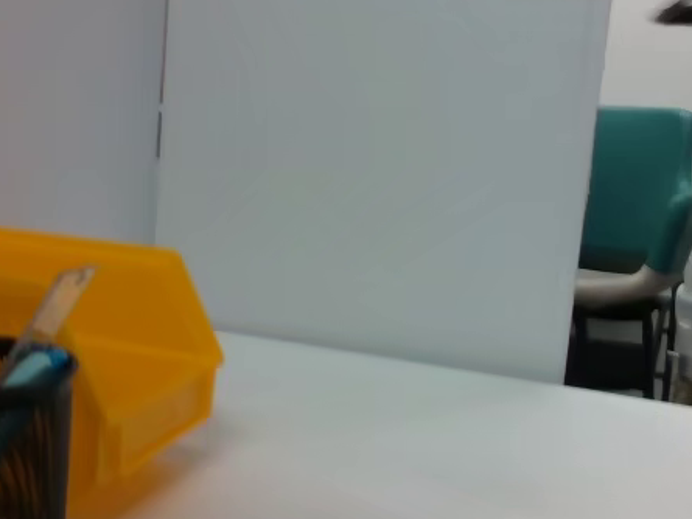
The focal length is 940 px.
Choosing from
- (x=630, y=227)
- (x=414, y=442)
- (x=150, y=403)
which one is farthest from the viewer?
(x=630, y=227)

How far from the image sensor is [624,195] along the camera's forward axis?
72.95 inches

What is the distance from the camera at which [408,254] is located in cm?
86.0

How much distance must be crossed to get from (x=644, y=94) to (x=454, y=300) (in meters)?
1.968

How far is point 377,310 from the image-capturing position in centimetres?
87.4

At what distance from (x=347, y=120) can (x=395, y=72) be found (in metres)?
0.061

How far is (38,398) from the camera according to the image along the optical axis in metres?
0.334

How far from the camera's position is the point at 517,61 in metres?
0.816

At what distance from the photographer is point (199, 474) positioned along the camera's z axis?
0.543 m

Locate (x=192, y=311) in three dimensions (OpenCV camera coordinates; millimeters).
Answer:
(-91, 31, 556)

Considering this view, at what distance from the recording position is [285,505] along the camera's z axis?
510 millimetres

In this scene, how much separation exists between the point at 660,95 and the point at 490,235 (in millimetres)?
1961

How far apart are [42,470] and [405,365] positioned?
518mm

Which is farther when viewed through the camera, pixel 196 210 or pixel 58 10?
pixel 196 210

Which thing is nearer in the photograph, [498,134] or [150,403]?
[150,403]

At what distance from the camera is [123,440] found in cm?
44.8

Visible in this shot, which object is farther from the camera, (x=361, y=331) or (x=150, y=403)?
(x=361, y=331)

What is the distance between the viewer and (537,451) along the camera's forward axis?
64.2 centimetres

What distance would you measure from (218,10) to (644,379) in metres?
1.845

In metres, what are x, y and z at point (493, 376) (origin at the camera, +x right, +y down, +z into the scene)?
(0.127, 0.101, 0.827)

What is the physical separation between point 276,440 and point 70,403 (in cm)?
26.9

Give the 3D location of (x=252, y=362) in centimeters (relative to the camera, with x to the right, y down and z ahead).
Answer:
(-7.9, 8.8, 80.1)

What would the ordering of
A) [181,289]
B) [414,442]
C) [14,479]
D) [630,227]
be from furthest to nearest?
1. [630,227]
2. [414,442]
3. [181,289]
4. [14,479]
